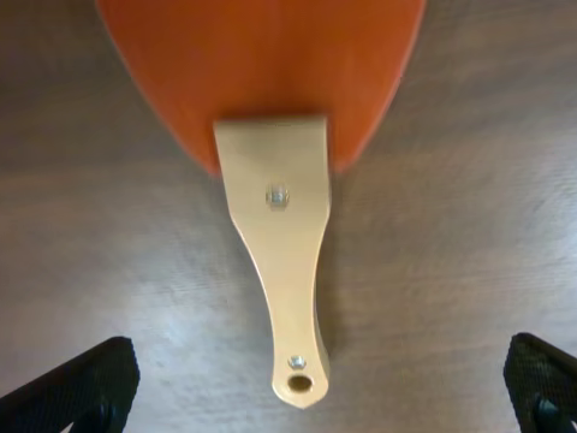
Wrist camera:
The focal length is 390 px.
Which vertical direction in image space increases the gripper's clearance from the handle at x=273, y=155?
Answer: Down
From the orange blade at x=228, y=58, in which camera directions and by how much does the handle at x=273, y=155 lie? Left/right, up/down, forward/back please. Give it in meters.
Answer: Right: 0.012 meters, down: 0.028 meters and forward: 0.006 meters
